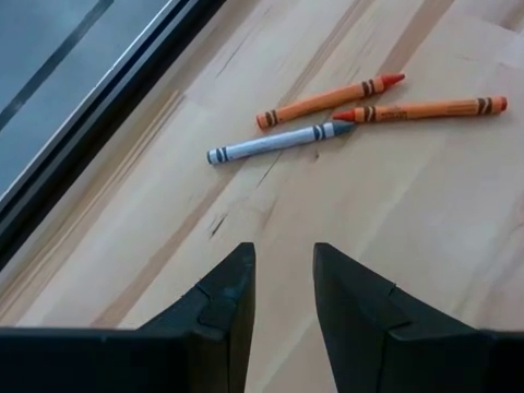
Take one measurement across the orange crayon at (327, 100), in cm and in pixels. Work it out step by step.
True size ~ 9.2 cm
Opposite edges: (257, 122), (404, 77)
Size in pixels = sqrt((404 - 257)**2 + (122 - 77)**2) = 154 px
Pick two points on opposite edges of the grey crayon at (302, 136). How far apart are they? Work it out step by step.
True size ~ 9.1 cm
Opposite edges: (208, 158), (354, 124)
Size in pixels = sqrt((354 - 208)**2 + (158 - 124)**2) = 150 px
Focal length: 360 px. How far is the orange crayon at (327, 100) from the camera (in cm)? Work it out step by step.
Depth = focal length * true size / size in pixels = 360 * 9.2 / 154 = 21.5 cm
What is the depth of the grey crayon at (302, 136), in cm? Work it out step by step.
Depth = focal length * true size / size in pixels = 360 * 9.1 / 150 = 21.8 cm
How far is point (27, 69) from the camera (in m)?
1.61
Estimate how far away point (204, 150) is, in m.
0.23
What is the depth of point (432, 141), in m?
0.20
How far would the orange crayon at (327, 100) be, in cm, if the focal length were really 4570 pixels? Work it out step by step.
Depth = focal length * true size / size in pixels = 4570 * 9.2 / 154 = 273.0 cm
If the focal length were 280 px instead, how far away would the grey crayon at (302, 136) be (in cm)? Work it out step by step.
Depth = focal length * true size / size in pixels = 280 * 9.1 / 150 = 17.0 cm
